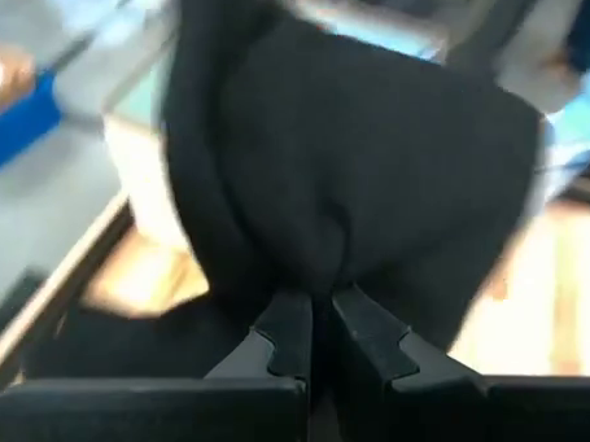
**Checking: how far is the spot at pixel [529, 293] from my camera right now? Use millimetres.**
550mm.

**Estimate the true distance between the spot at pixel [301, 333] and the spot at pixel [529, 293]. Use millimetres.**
569mm.

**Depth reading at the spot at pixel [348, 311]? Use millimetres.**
84mm.

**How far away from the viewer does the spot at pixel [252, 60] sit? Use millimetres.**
130mm.

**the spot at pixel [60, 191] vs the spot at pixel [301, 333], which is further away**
The spot at pixel [60, 191].

